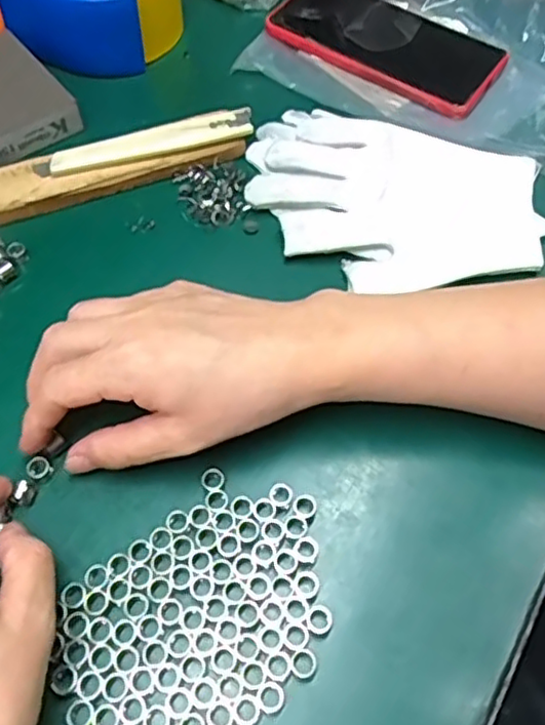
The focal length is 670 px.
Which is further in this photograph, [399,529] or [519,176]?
[519,176]

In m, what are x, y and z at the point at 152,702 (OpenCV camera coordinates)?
(-0.046, 0.131, 0.270)

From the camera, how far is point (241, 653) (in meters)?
0.278

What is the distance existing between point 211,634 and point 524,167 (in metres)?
0.314

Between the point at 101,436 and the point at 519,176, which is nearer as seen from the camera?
the point at 101,436

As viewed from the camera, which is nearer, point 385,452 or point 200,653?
point 200,653

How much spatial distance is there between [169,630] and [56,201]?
9.91 inches

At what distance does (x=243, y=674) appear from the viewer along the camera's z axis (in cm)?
27.5

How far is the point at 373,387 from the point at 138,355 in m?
0.102

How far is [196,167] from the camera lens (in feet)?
1.362

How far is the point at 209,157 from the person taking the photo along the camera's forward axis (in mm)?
414

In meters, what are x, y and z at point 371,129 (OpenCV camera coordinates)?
(0.062, -0.145, 0.411)

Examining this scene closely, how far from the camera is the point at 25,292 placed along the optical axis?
0.383m

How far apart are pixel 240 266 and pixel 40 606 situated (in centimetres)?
20.7

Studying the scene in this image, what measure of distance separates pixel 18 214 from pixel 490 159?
28.6cm

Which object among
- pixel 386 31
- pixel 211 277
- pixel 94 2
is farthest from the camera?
pixel 386 31

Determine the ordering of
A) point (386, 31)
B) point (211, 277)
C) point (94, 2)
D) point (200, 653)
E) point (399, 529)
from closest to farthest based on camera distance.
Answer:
point (200, 653) < point (399, 529) < point (211, 277) < point (94, 2) < point (386, 31)

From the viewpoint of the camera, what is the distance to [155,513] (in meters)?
0.310

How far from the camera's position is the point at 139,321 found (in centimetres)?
29.4

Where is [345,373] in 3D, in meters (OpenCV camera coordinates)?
(0.032, 0.005, 0.294)

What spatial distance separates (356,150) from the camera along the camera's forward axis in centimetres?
40.8

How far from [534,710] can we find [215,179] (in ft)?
1.088

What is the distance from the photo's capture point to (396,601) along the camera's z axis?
0.294m
